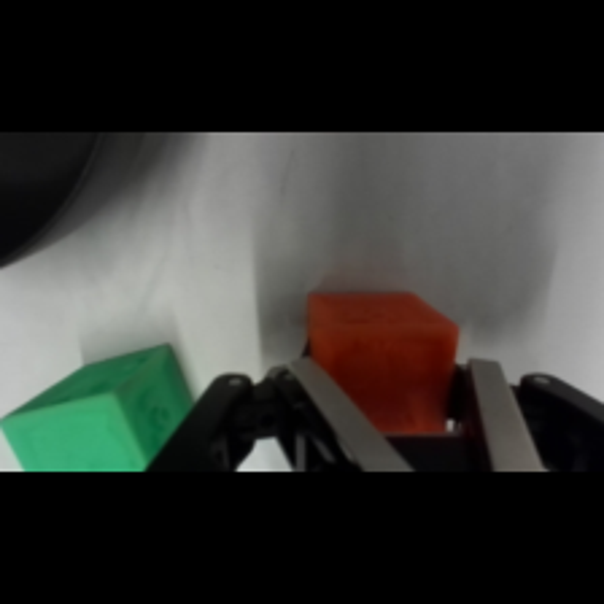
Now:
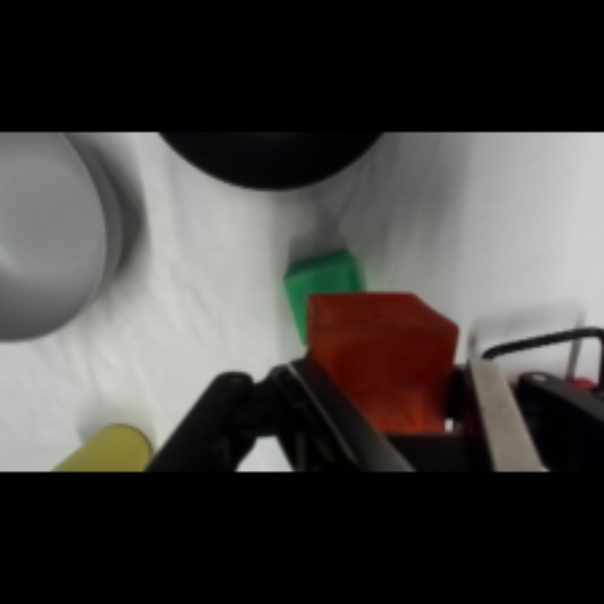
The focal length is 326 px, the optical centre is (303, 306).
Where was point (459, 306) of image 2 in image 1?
hidden
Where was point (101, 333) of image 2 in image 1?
out of view
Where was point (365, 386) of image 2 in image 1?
moved
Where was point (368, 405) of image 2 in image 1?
moved
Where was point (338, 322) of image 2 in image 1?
moved
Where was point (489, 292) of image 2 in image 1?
hidden
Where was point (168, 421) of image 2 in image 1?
out of view
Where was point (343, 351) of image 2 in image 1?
moved
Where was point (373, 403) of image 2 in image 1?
moved
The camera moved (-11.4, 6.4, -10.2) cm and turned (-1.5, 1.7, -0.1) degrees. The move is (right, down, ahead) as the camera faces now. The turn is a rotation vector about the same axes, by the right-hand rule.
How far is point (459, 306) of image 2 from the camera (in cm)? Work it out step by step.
Match in image 1: hidden, so can't triangulate
Depth ≈ 28.4 cm
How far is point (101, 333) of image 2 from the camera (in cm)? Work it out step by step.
Match in image 1: out of view, so can't triangulate
Depth ≈ 30.0 cm
